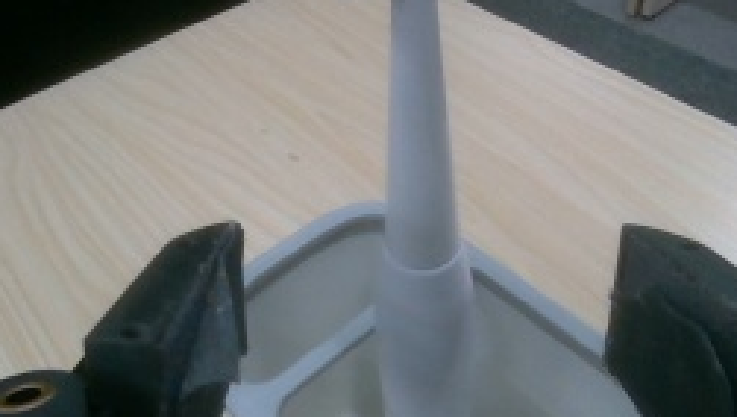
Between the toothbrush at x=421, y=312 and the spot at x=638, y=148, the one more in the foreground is the toothbrush at x=421, y=312.
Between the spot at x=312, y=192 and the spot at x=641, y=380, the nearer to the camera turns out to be the spot at x=641, y=380.
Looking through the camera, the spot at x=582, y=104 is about 402 mm away.
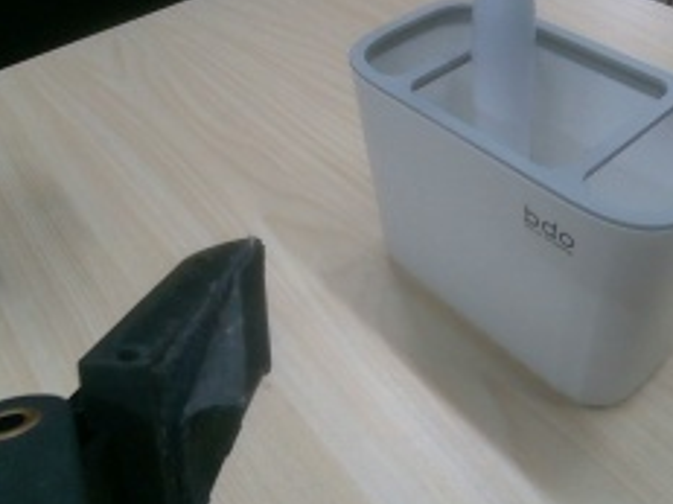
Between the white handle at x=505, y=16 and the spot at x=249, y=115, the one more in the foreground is the white handle at x=505, y=16.
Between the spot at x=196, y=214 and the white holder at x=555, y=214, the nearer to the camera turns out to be the white holder at x=555, y=214.
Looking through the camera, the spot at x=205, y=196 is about 376 mm away.
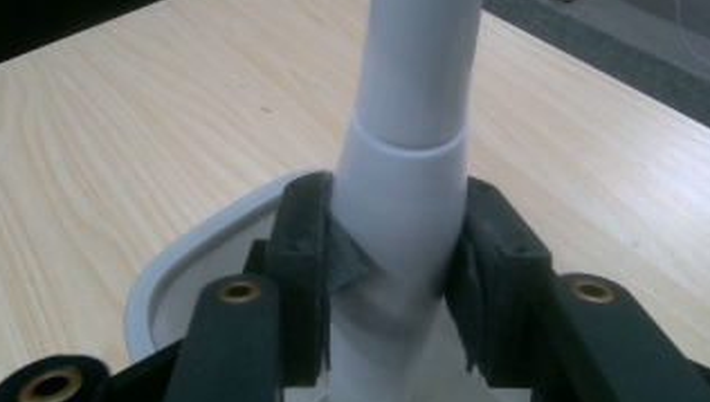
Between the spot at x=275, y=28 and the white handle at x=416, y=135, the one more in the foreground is the white handle at x=416, y=135.
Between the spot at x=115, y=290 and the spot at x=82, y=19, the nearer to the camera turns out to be the spot at x=115, y=290.
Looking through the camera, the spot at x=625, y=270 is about 254 mm away.
